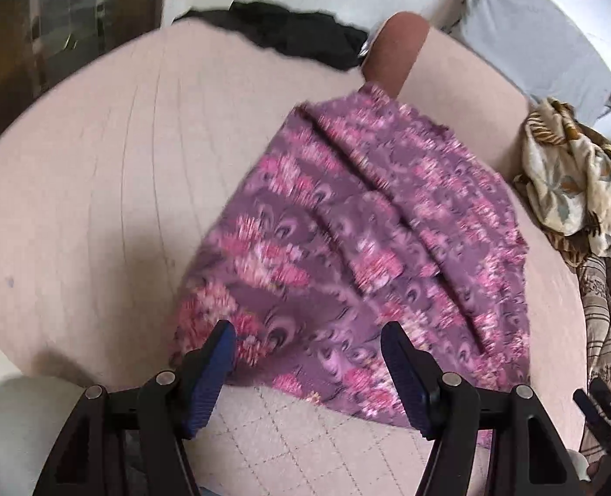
### Tell me the distance from the viewpoint to the spot at pixel x=397, y=49. In cm, please. Round it.
about 47cm

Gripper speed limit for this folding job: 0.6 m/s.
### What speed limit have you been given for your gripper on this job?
My gripper speed limit for this job is 0.6 m/s.

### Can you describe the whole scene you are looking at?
A purple garment with pink flowers is spread out on a pale pink quilted surface. A black cloth lies beyond it, and patterned fabrics are bunched up on the right. Black gripper fingers with blue inner faces reach in from the bottom of the view.

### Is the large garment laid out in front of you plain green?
No, it is purple with a pink floral pattern.

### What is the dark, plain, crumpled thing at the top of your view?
A piece of black fabric.

